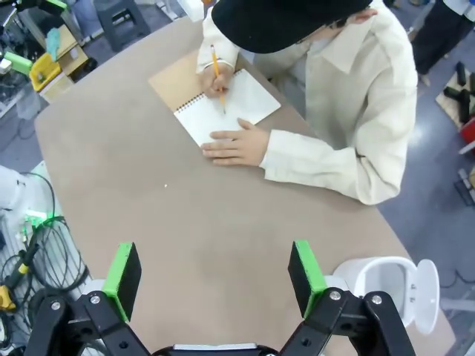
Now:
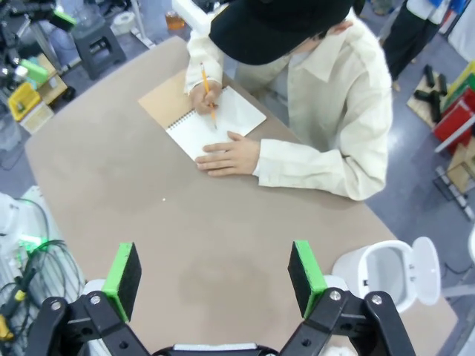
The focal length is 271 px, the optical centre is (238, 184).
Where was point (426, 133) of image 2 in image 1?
[452, 132]
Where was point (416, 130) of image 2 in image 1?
[443, 128]
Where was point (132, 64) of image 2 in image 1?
[146, 41]
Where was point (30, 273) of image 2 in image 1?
[34, 248]
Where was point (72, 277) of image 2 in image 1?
[74, 254]
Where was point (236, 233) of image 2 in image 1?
[236, 227]
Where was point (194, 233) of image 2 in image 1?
[193, 224]
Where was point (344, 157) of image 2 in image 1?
[359, 157]
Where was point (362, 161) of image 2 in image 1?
[377, 163]
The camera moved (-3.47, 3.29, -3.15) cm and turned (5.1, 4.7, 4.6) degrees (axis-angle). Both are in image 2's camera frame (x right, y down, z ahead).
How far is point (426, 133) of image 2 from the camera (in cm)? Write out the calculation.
In image 1: (452, 132)
Lens distortion: too large to triangulate
Depth by eye ≈ 173.0 cm
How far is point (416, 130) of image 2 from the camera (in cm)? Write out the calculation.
In image 1: (443, 128)
Lens distortion: too large to triangulate
Depth by eye ≈ 173.5 cm
